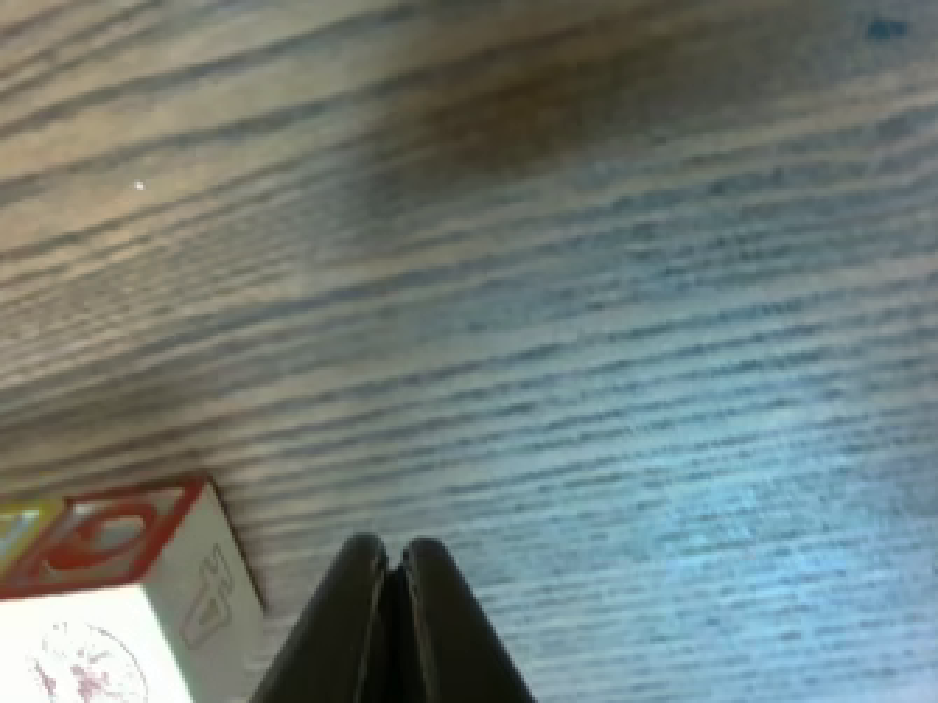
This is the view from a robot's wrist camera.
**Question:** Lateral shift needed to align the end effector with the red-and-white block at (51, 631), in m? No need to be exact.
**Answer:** 0.05 meters left.

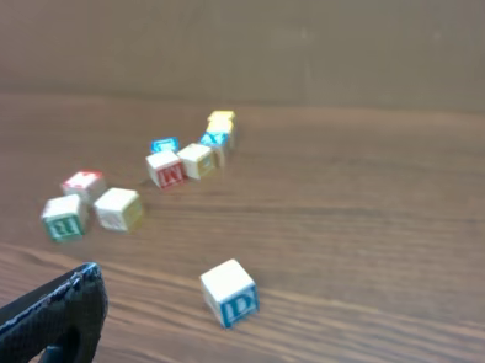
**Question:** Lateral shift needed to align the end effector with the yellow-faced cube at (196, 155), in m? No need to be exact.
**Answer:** 0.12 meters left.

